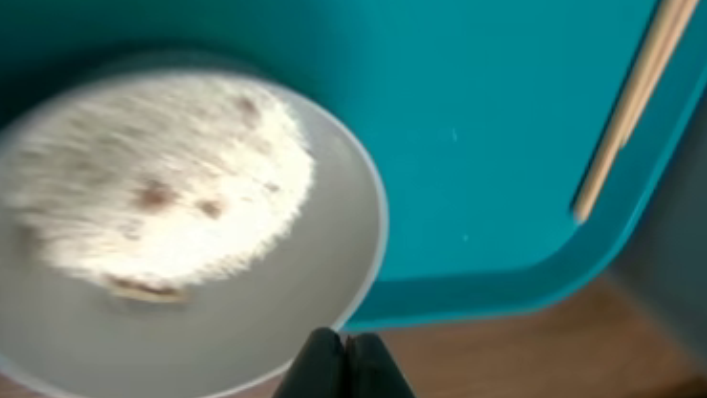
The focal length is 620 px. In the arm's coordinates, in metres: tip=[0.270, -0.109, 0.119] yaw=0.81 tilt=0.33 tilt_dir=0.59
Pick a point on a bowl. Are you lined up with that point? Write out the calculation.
Bowl: at (104, 349)
Where the gripper would land: (223, 62)
Offset right in the picture ≈ -0.051 m
Offset up in the picture ≈ -0.086 m
Picture right, in the arm's axes = (cos(yaw), sin(yaw)) = (cos(0.81), sin(0.81)) = (0.689, 0.724)
Picture up, in the arm's axes = (-sin(yaw), cos(yaw)) = (-0.724, 0.689)
Move = offset right × picture right + offset up × picture up = -0.051 × (0.689, 0.724) + (-0.086) × (-0.724, 0.689) = (0.027, -0.096) m
Goal = tip + move = (0.270, -0.109) + (0.027, -0.096) = (0.297, -0.205) m
Length of the move = √(0.027² + (-0.096)²) = 0.100 m
Lined up (within 0.02 m)? 0.100 ≥ 0.02, so no
